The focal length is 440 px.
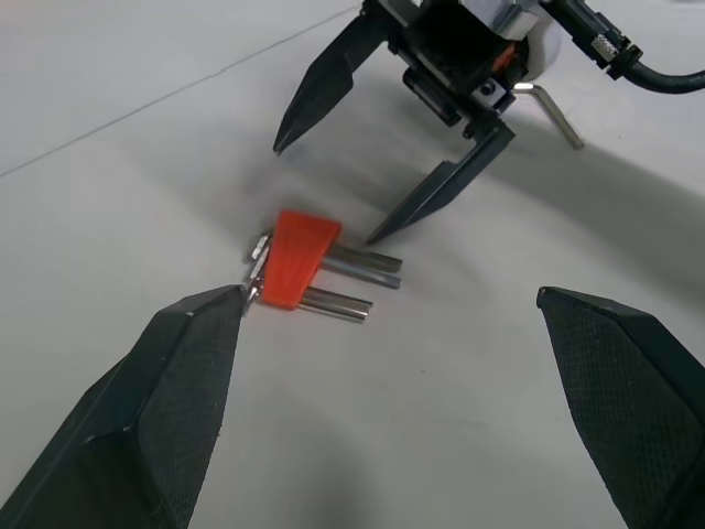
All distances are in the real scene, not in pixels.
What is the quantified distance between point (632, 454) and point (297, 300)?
127 millimetres

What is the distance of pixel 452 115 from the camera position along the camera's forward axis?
192 mm

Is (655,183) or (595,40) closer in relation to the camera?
(595,40)

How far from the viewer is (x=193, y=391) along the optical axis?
7.2 centimetres

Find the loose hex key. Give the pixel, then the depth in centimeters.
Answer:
(553, 108), 26.5 centimeters

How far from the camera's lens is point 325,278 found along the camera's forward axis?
0.187 meters

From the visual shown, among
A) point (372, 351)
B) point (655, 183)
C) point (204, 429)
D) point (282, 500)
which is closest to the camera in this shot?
point (204, 429)

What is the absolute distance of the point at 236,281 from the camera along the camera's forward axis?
0.183 meters

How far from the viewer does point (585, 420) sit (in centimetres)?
8.3

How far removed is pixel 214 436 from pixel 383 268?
118mm

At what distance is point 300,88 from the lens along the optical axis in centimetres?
20.3

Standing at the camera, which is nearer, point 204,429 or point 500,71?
point 204,429

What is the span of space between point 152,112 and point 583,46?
0.211 m

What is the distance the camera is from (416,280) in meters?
0.187

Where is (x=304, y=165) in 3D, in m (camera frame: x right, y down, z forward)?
(-0.025, -0.050, 0.224)

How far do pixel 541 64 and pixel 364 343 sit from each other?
0.130m

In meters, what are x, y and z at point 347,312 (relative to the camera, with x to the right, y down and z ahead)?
(-0.003, 0.019, 0.175)

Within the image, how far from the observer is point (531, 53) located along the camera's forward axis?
0.548 feet
